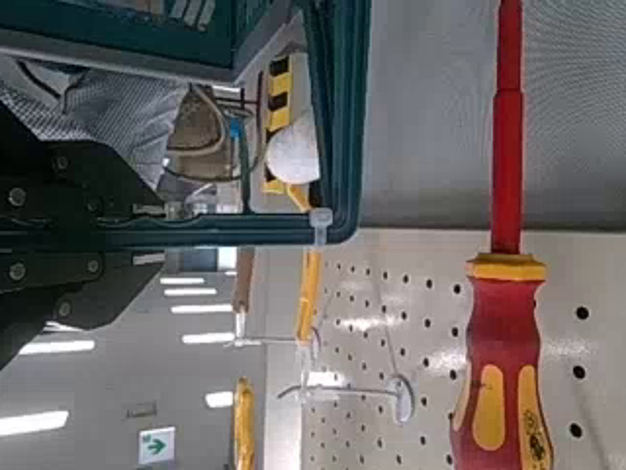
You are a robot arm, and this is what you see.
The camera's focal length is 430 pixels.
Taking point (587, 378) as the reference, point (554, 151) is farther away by 5.4 centimeters.
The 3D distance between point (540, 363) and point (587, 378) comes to 2.6 centimeters.
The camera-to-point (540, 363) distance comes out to 22.0 centimeters.
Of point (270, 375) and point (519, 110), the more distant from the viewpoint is point (270, 375).
